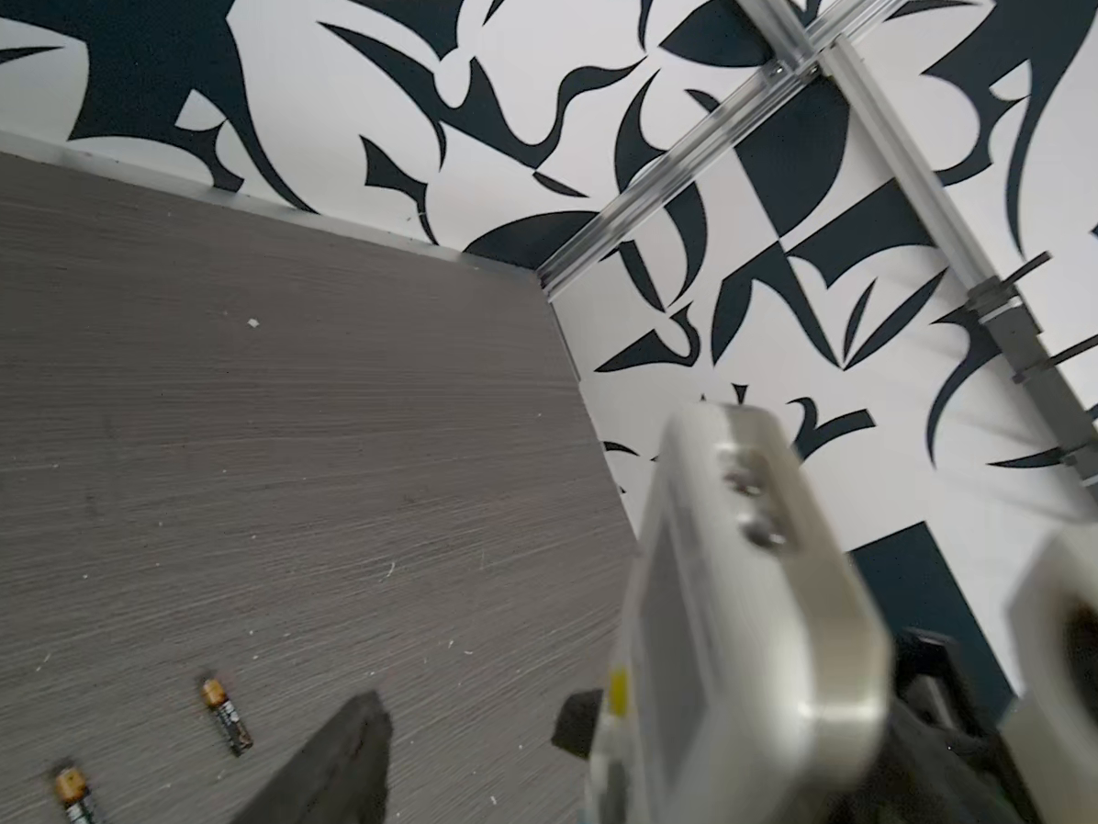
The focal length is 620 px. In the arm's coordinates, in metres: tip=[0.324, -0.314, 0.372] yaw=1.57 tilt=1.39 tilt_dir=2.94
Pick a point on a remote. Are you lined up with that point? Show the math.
Remote: at (749, 666)
Going straight down, the gripper lands at: (608, 735)
Gap right in the image ≈ -0.018 m, ignoring height (the point only appears right of the landing spot because of the viewpoint)
Gap up in the image ≈ -0.008 m, ignoring height (the point only appears above the landing spot because of the viewpoint)
Image right, in the arm's axes = (cos(yaw), sin(yaw)) = (cos(1.57), sin(1.57)) = (0.001, 1.000)
Image up, in the arm's axes = (-sin(yaw), cos(yaw)) = (-1.000, 0.001)
Move = gap right × image right + gap up × image up = -0.018 × (0.001, 1.000) + (-0.008) × (-1.000, 0.001) = (0.008, -0.018) m
Goal = tip + move = (0.324, -0.314) + (0.008, -0.018) = (0.332, -0.332) m
Length of the move = √(0.008² + (-0.018)²) = 0.01970 m
Lined up (within 0.02 m)? 0.01970 < 0.02, so yes
